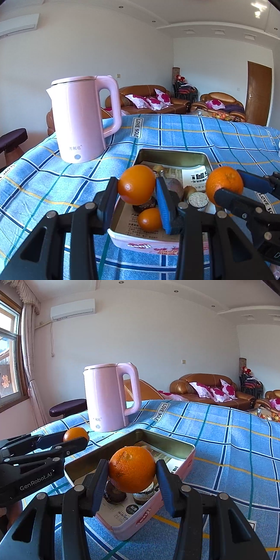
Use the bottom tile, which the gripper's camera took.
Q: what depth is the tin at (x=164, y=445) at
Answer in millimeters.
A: About 283 mm
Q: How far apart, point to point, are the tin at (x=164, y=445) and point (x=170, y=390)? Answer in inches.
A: About 94.7 in
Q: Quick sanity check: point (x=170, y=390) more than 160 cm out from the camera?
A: Yep
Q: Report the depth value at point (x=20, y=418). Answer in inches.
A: About 49.3 in
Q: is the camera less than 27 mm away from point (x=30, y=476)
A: Nope
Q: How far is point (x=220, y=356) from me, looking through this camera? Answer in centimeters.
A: About 274.8 cm
